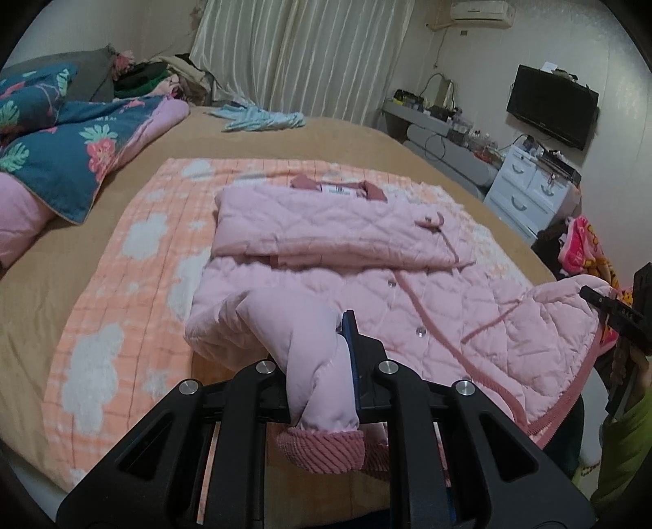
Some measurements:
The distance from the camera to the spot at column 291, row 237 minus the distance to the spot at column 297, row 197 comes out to -86 mm.
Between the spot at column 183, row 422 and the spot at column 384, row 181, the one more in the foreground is the spot at column 183, row 422.
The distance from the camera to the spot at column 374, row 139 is 1371 mm.
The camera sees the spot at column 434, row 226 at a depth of 471 mm.
